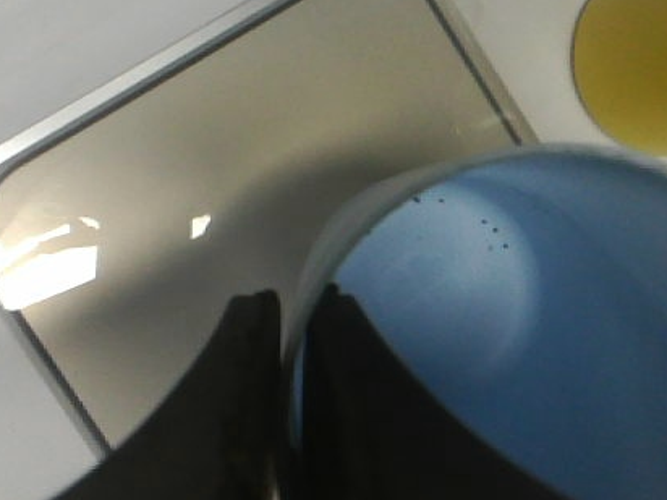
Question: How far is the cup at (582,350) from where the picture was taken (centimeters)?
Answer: approximately 17.8 cm

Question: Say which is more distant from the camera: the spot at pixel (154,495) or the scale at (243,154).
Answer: the scale at (243,154)

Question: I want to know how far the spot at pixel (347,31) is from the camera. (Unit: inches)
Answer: approximately 8.1 in

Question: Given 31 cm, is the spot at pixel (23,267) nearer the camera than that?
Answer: yes

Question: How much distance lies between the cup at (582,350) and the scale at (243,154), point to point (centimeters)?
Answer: approximately 9.1 cm

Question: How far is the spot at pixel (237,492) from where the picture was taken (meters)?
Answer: approximately 0.073 m

